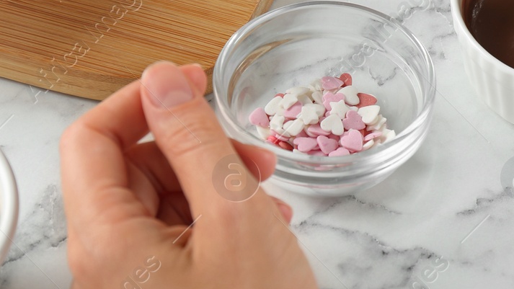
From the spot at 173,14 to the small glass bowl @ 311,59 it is 58 mm.
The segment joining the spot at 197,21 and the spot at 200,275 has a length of 147 mm.
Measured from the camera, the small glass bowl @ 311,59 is 571 mm away.
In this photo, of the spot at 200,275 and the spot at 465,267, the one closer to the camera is the spot at 200,275.
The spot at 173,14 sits 572 mm from the camera.
